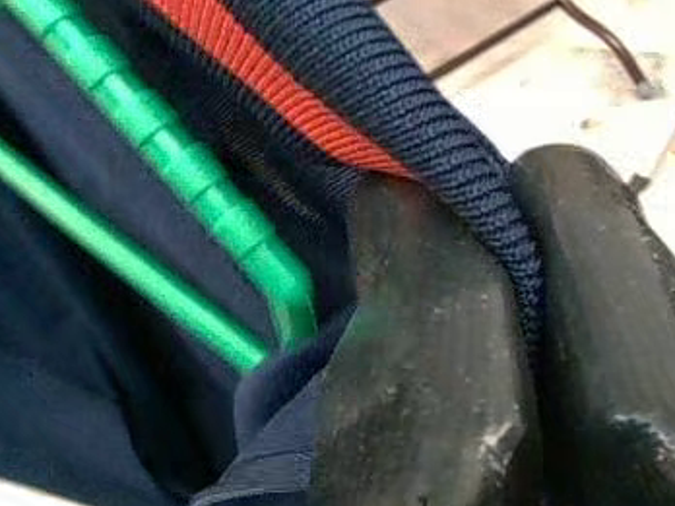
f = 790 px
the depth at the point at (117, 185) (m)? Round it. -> 0.14m
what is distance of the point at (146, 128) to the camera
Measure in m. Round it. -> 0.11m
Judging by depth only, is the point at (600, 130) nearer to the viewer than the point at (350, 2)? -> nope
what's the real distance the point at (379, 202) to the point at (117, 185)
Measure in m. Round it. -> 0.08m
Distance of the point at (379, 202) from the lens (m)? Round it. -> 0.07m
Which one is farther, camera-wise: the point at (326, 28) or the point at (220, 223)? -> the point at (220, 223)
